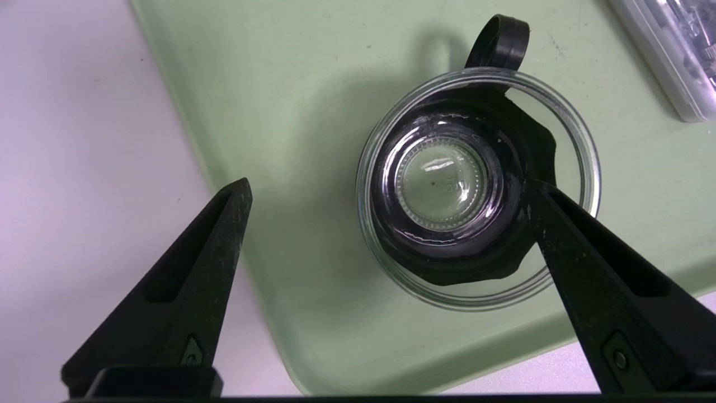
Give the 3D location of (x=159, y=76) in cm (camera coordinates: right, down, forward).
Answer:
(-8.6, -5.5, 15.6)

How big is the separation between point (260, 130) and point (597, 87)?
5.89 inches

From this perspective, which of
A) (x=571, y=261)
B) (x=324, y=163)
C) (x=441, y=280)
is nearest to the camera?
(x=571, y=261)

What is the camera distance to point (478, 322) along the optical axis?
168mm

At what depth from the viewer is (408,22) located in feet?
0.503

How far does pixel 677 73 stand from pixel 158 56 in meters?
0.220

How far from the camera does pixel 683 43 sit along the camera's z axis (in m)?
0.146

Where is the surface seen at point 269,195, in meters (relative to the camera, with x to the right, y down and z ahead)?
(-0.039, -0.004, 0.159)

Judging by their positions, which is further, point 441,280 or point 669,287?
point 441,280

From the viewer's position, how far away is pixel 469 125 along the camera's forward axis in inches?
5.58

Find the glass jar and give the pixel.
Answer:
(478,187)

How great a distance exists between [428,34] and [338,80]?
4.3 cm

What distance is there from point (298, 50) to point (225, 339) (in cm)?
13.5

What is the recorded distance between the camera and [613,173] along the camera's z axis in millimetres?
162

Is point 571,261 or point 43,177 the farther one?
point 43,177

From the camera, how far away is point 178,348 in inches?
2.75

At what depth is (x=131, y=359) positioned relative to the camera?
62 millimetres

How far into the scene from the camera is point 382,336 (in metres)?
0.167
